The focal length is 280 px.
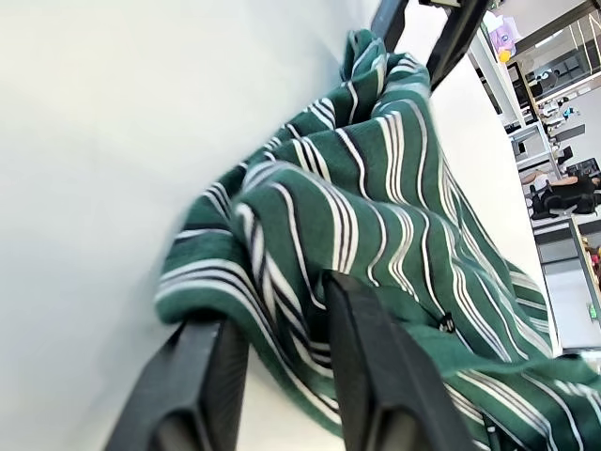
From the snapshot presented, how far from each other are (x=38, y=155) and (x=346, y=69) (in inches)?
7.23

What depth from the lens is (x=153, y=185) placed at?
96mm

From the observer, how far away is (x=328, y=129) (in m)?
0.141

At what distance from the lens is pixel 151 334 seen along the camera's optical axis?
0.083 metres

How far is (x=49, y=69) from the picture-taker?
0.086 m

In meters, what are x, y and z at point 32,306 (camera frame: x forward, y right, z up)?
(0.071, -0.067, -0.016)

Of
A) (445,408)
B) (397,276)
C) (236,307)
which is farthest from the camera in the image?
(397,276)

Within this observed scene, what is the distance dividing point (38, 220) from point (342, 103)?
141 millimetres

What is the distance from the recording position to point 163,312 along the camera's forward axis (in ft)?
0.261

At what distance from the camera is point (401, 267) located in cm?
12.8

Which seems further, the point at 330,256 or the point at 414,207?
the point at 414,207

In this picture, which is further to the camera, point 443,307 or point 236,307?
point 443,307

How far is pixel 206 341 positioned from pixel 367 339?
0.037 metres

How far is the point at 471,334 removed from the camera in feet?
0.493

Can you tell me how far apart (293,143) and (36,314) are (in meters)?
0.105

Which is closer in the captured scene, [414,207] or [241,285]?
[241,285]

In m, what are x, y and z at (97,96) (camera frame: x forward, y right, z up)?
(0.093, -0.066, 0.049)

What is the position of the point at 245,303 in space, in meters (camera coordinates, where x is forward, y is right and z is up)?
(0.077, -0.014, -0.016)

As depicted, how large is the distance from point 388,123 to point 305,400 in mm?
124

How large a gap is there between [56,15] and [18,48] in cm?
2.0

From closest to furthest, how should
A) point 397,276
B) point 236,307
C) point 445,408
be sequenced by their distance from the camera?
point 445,408, point 236,307, point 397,276

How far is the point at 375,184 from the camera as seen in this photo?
0.449 feet

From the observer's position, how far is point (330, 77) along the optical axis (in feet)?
0.612
